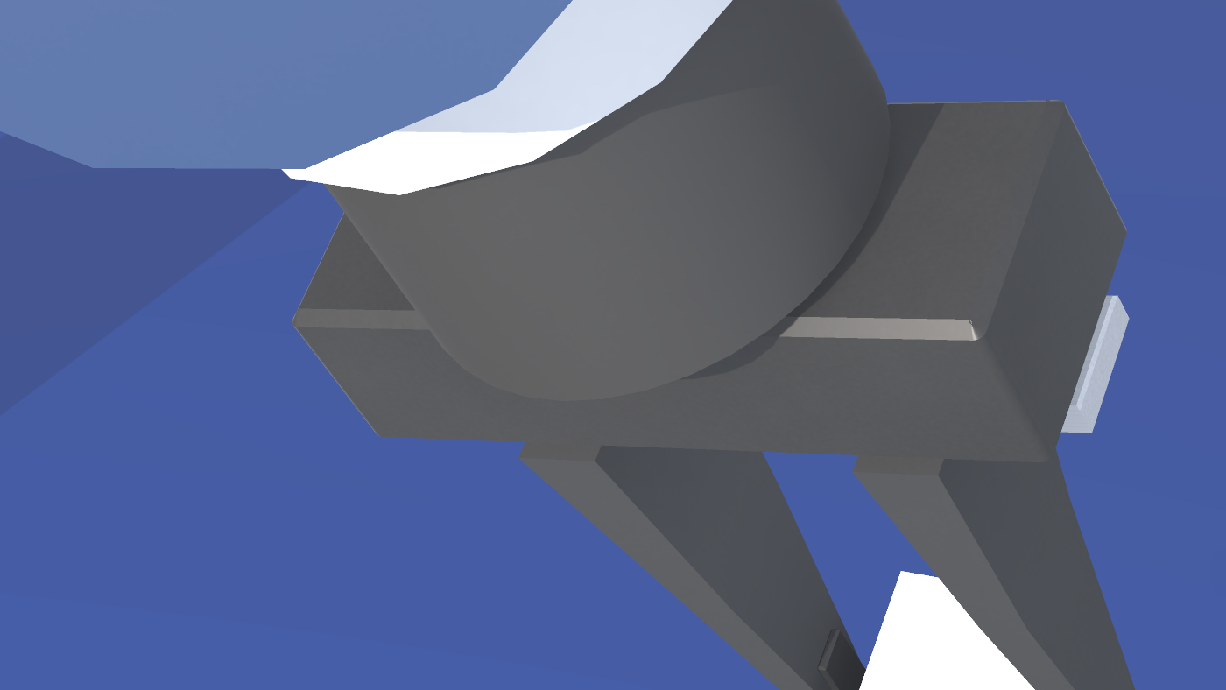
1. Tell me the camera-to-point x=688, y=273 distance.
0.444 m
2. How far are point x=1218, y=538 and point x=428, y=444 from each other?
0.235 m
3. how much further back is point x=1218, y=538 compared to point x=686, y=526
0.499 m
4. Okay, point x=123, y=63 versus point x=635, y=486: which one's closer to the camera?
Point x=123, y=63
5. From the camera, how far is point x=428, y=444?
1.071 m
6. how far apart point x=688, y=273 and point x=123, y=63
0.094 m
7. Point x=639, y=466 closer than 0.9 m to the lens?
Yes
